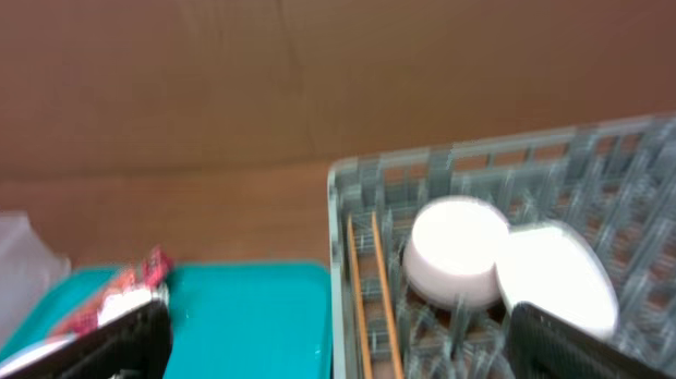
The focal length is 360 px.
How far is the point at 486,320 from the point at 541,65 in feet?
1.273

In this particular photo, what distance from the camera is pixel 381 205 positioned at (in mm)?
485

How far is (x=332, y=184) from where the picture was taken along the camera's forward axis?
437 millimetres

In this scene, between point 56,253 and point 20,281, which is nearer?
point 20,281

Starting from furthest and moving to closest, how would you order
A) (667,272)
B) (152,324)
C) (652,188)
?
(652,188) → (667,272) → (152,324)

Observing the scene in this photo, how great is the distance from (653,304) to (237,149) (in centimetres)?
62.2

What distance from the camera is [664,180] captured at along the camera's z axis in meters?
0.436

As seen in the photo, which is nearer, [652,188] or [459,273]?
[459,273]

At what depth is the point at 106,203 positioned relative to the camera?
659 mm

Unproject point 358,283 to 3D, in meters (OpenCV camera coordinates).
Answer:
(0.023, 0.110, 0.412)

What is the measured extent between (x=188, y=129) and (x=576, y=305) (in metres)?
0.625

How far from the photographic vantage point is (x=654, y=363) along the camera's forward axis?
301 mm

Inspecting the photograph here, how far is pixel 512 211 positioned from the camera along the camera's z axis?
0.456m

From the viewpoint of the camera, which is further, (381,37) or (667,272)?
(381,37)

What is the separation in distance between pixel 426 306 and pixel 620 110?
0.467 metres

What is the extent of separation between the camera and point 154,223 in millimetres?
592

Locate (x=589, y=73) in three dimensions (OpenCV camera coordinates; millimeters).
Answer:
(375, -173, 523)

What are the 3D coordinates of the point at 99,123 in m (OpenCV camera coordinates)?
(-0.445, -0.123, 0.656)

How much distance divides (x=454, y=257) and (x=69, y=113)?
2.340ft

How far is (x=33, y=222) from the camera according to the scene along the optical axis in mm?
648

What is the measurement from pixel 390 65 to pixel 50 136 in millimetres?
665

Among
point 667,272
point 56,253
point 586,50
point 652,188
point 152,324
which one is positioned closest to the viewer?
point 152,324

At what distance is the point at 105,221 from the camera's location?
61.8 cm
